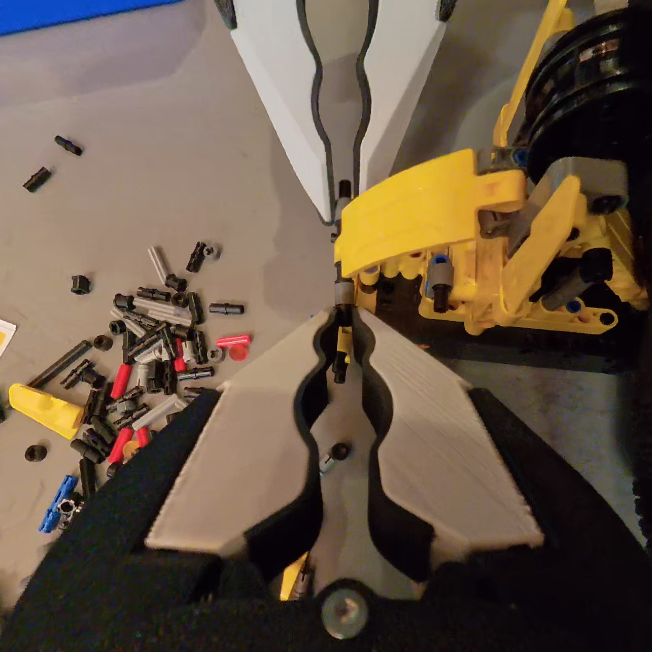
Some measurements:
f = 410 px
[INFO] distance camera to the spot at pixel (x=200, y=13): 28.2 centimetres
[INFO] the spot at pixel (x=80, y=179) depth from viewpoint: 24.7 centimetres
[INFO] the spot at pixel (x=189, y=396) camera range: 18.9 centimetres
[INFO] the spot at pixel (x=322, y=244) observed depth: 21.1 centimetres
[INFO] range to the spot at pixel (x=431, y=112): 23.0 centimetres
